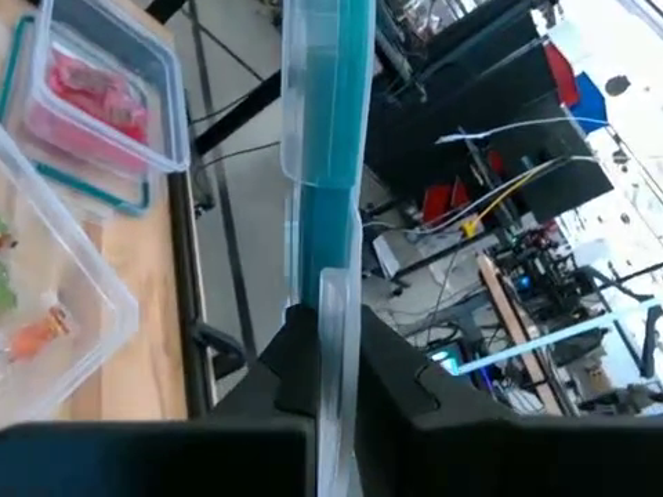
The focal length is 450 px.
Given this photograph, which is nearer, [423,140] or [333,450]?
[333,450]

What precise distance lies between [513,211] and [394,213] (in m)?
0.999

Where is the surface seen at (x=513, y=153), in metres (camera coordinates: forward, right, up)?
(2.770, 1.075, 0.565)

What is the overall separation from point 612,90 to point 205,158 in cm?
334.3

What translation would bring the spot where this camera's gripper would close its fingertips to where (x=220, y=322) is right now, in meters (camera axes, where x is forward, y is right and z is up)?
(1.528, -0.418, -0.257)

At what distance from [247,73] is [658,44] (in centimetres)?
313.9

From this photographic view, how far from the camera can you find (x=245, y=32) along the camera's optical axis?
3369mm

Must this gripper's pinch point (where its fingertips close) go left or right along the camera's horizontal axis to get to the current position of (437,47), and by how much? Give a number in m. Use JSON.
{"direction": "right", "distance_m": 0.284}

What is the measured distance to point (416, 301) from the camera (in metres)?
3.237

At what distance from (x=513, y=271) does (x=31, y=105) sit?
259.0 cm

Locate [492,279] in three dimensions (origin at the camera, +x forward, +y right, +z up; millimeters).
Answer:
(2209, 761, -148)

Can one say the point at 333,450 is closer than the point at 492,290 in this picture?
Yes

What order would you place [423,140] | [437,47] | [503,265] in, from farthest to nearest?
[423,140]
[503,265]
[437,47]

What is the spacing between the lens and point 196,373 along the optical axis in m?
0.457

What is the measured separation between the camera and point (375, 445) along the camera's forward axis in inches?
2.80

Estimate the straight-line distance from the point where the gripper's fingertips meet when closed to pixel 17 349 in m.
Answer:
0.331

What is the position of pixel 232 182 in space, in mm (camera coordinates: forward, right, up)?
(2190, -495, 327)

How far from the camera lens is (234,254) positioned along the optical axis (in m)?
1.929

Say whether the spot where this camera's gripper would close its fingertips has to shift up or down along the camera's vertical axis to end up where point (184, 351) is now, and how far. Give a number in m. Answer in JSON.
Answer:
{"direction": "down", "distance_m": 0.093}

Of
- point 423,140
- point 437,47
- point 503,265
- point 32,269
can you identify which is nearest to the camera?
point 32,269

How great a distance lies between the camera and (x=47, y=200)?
16.13 inches

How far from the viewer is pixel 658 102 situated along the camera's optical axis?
3.558 m

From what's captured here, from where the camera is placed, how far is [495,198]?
2662 mm

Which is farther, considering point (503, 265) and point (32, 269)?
point (503, 265)

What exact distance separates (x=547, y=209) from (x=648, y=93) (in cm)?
178.4

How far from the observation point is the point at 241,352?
19.67 inches

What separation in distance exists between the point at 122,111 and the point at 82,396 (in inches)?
13.59
